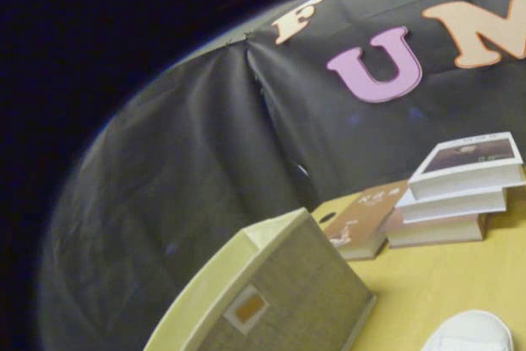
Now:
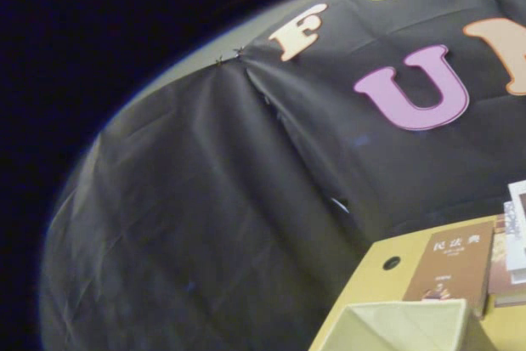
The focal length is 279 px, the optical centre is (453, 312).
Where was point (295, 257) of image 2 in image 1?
[248, 213]
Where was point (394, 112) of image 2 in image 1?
[357, 86]
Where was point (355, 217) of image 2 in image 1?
[312, 180]
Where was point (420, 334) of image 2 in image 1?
hidden
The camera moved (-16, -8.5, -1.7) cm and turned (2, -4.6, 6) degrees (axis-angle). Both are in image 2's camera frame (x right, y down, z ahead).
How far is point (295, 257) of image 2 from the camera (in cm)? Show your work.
In image 1: (248, 213)
Lens distortion: too large to triangulate
Depth by eye ≈ 79.1 cm
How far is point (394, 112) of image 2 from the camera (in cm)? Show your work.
In image 1: (357, 86)
Lens distortion: too large to triangulate
Depth by eye ≈ 60.3 cm
